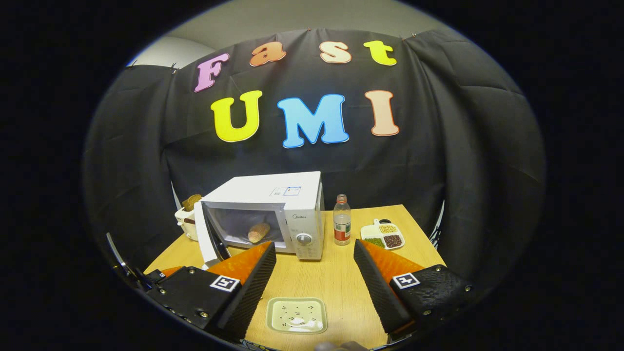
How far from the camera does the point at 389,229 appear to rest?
1.732 ft

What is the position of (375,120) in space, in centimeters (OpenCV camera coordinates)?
(32.6, -34.1, 71.1)

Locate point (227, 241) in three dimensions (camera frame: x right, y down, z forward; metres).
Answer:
(-0.319, 0.267, 0.480)

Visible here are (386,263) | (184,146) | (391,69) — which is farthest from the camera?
(184,146)

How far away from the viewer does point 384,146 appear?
0.74 meters

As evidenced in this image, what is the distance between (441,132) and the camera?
23.07 inches

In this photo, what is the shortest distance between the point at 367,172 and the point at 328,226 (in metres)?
0.38

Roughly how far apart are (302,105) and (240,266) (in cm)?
80.1

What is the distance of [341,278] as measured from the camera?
365mm

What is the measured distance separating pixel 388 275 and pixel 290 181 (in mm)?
504

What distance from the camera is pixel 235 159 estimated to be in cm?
81.1

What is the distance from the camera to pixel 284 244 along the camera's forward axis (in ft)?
1.55

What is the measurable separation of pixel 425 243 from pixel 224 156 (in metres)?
1.09

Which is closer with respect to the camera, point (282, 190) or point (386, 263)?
point (386, 263)

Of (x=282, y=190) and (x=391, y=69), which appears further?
(x=391, y=69)

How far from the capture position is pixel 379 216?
65.0cm

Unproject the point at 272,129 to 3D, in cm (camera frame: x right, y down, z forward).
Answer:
(-20.6, -29.0, 75.6)

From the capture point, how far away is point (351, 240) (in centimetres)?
52.8

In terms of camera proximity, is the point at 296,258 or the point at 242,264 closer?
the point at 242,264

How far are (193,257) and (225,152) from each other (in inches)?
25.82

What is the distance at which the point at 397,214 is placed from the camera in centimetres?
63.1

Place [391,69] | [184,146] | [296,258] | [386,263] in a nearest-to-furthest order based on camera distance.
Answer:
[386,263] → [296,258] → [391,69] → [184,146]

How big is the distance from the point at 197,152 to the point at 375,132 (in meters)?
1.05
